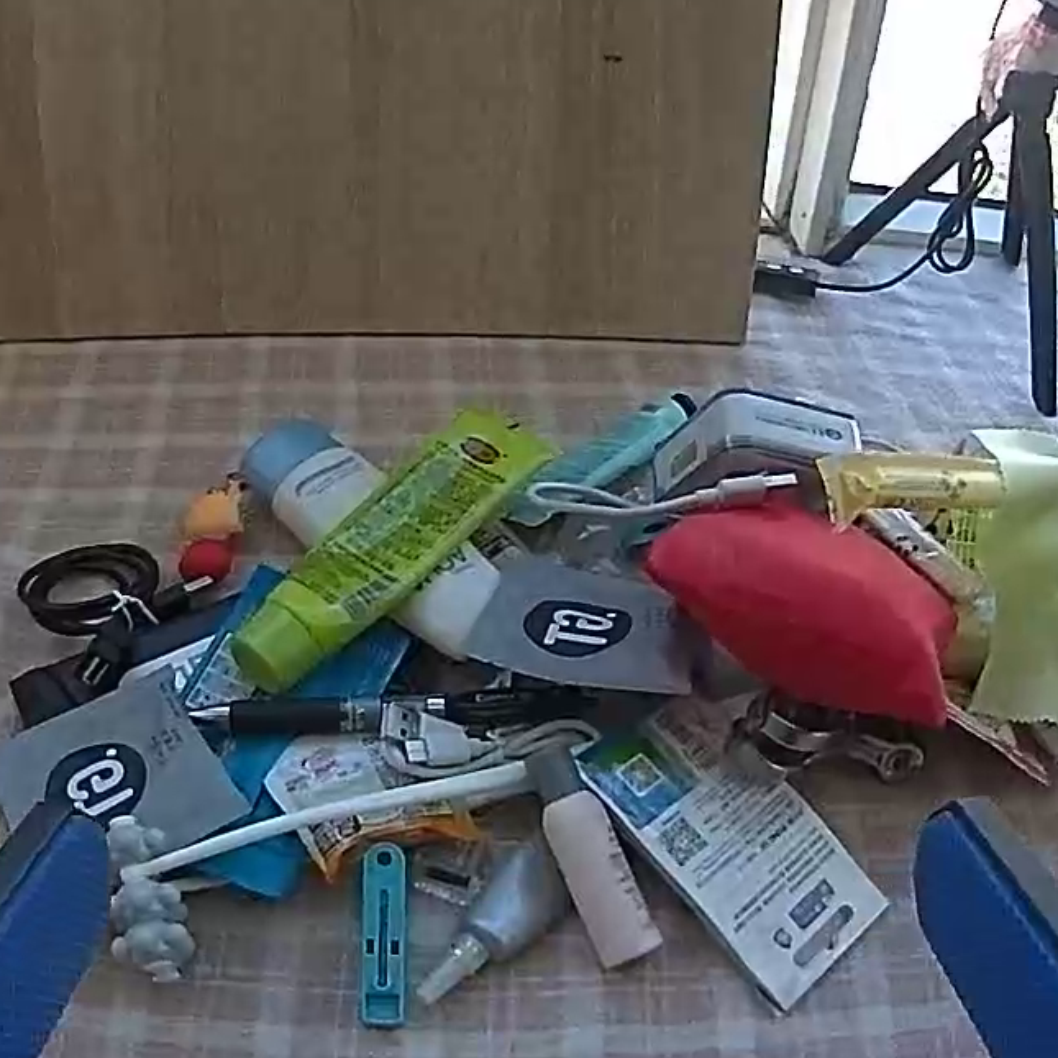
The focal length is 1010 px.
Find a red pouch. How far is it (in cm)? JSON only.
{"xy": [817, 607], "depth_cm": 29.5}
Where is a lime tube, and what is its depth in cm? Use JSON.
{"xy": [469, 466], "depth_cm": 39.8}
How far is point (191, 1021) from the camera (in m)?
0.271
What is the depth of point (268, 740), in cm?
32.8
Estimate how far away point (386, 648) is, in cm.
36.3
